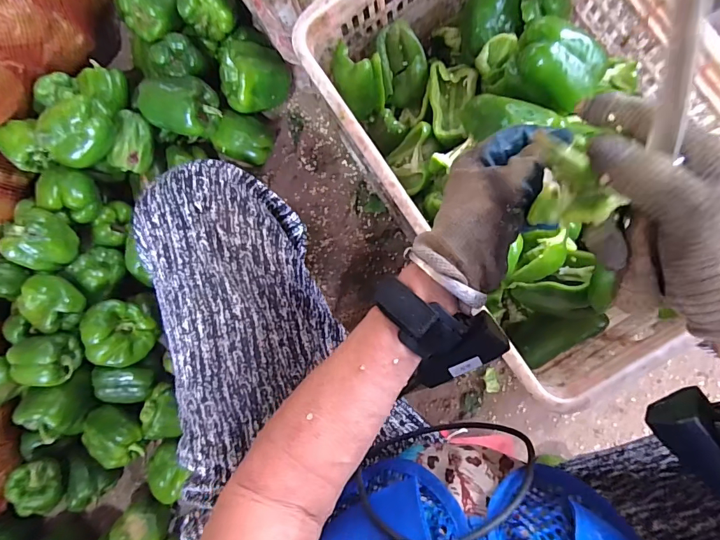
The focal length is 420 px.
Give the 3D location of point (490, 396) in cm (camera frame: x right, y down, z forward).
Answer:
(21.8, 21.2, 70.6)

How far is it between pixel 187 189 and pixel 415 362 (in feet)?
0.817

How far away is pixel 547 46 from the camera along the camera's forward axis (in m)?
0.462

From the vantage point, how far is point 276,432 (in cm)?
29.0

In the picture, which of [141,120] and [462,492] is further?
[141,120]

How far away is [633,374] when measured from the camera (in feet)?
1.369

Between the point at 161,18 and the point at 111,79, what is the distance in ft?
0.423

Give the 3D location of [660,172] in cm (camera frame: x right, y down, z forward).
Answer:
(14.4, -4.7, 20.2)

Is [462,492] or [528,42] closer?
[462,492]

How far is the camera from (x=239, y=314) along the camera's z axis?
0.362 metres

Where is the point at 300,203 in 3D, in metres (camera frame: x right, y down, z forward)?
(-0.108, -0.121, 0.763)

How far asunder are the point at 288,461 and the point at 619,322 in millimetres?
444

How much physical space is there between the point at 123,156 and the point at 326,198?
1.114ft

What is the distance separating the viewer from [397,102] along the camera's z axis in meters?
0.593

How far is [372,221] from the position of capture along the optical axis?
2.451 feet

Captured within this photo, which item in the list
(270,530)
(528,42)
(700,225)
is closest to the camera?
(700,225)

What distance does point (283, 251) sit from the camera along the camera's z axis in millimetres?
417

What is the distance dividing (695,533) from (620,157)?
0.255 m

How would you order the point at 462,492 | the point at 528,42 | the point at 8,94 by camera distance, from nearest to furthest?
the point at 462,492 → the point at 528,42 → the point at 8,94

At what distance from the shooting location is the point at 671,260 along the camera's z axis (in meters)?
0.213

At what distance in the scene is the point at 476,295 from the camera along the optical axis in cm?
27.7

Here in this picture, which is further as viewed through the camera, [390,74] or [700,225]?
[390,74]

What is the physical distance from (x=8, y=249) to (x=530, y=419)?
841 millimetres
